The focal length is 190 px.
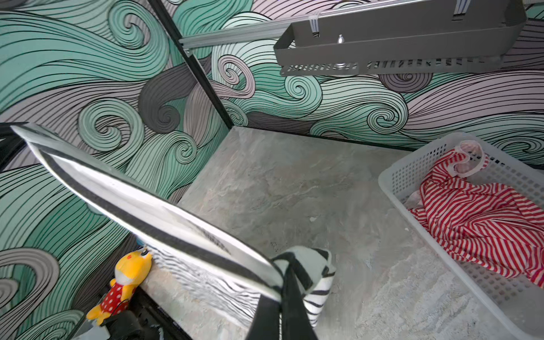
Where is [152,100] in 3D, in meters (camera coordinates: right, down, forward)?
(-0.467, -0.231, 0.703)

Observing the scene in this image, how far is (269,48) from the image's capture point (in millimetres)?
620

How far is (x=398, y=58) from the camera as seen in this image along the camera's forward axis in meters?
0.34

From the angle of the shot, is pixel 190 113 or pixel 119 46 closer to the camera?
pixel 119 46

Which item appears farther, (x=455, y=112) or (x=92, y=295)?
(x=92, y=295)

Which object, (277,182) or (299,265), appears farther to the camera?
(277,182)

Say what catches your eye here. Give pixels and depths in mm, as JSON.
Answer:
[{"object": "basket", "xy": [412, 176], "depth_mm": 529}]

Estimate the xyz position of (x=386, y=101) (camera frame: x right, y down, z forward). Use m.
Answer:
(0.329, -0.190, 0.587)

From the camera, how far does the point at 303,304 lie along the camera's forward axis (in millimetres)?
67

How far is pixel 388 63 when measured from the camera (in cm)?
35.7

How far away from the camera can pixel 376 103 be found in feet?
1.99

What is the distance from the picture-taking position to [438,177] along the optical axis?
49.4 cm

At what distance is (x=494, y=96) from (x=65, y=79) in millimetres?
1089

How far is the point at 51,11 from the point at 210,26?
38.3cm

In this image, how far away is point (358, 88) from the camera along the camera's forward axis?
1.956 feet

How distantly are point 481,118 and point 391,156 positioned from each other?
22.5cm

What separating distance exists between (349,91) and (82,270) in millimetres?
1013

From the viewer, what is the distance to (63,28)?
1.633ft
